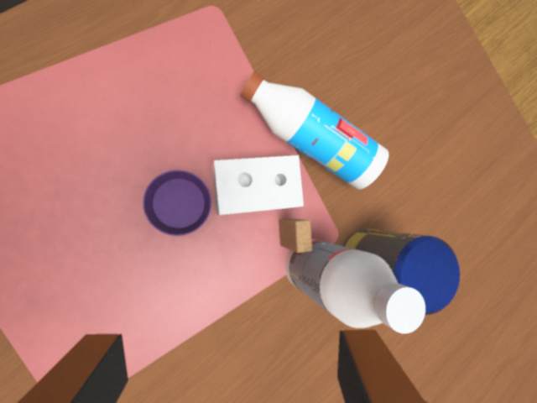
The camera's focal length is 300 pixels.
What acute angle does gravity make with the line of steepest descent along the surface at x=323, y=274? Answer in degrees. 0 degrees
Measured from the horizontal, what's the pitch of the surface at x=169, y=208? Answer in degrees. 0 degrees
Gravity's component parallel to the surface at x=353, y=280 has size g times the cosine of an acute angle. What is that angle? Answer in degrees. 28 degrees
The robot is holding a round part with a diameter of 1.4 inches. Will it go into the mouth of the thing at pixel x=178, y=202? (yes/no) yes
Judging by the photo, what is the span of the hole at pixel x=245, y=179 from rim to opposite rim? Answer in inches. 0.6 inches
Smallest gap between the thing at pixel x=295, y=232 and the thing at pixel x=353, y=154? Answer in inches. 2.7 inches
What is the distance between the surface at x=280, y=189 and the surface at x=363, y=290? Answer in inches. 5.4 inches
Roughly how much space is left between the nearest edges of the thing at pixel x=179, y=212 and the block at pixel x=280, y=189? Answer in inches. 0.2 inches
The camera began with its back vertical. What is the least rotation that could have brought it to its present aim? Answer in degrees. 76 degrees
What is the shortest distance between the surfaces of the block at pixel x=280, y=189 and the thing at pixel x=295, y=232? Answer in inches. 0.5 inches
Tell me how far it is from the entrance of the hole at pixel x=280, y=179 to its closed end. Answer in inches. 1.0 inches
